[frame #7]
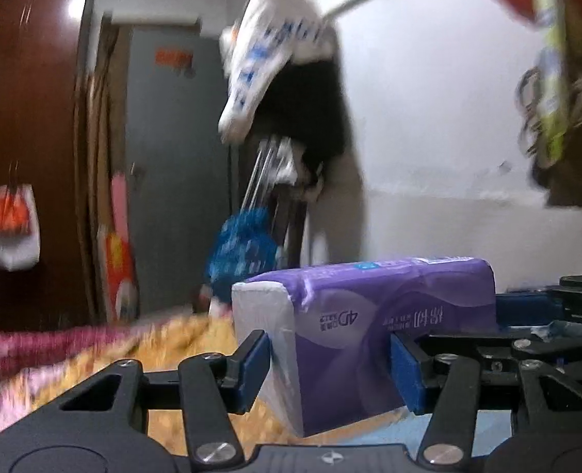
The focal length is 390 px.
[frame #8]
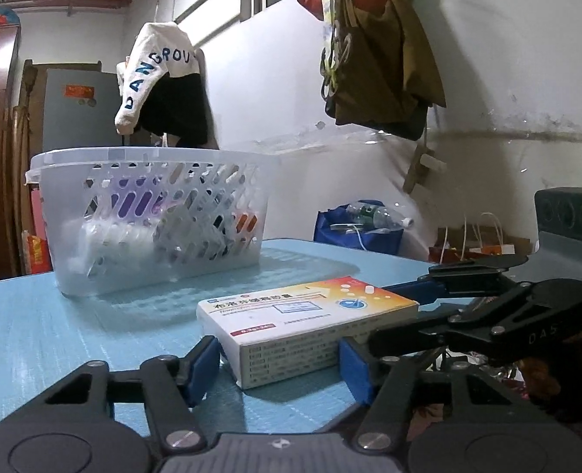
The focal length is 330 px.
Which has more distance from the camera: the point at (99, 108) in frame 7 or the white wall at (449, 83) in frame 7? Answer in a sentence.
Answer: The point at (99, 108) in frame 7 is further.
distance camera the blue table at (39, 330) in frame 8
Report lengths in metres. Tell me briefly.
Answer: 0.17 meters.
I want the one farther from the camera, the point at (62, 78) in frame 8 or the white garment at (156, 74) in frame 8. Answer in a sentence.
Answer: The point at (62, 78) in frame 8 is deeper.
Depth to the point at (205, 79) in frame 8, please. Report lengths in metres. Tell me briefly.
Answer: About 1.48 meters from the camera.
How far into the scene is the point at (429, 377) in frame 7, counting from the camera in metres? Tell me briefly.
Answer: 0.11 meters or so.
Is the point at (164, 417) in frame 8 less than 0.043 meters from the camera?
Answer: Nope
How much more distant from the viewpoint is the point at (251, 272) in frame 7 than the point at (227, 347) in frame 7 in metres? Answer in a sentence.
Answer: I'd say 0.48 meters.
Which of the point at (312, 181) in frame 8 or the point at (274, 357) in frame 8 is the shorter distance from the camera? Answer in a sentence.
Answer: The point at (274, 357) in frame 8 is closest.
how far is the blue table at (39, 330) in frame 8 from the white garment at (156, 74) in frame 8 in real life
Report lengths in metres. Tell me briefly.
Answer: About 1.32 meters apart.
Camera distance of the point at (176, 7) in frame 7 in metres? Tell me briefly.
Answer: Maybe 2.46 meters.
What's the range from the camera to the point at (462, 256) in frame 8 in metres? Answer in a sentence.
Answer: The camera is 0.69 meters from the point at (462, 256) in frame 8.
